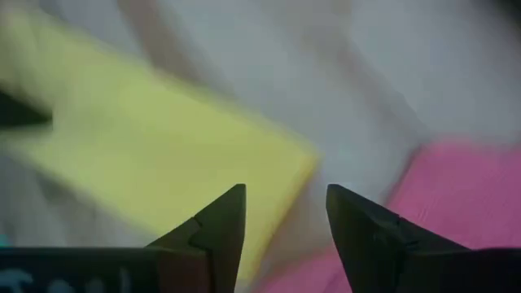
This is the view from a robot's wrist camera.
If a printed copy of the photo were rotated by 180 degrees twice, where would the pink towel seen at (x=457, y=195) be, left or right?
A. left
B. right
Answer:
B
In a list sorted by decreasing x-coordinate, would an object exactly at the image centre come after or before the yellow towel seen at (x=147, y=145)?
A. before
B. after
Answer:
A
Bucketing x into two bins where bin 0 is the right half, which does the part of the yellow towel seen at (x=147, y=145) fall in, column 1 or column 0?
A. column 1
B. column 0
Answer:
A
